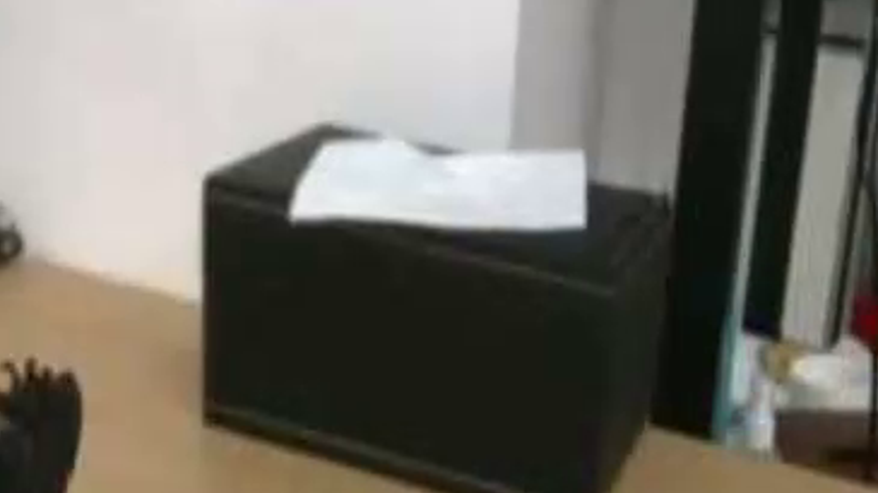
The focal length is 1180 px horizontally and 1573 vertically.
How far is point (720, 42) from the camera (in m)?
0.70
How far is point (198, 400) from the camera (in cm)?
59.8
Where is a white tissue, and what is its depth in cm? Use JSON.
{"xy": [354, 179], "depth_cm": 53.5}
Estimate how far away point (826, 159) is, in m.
1.63
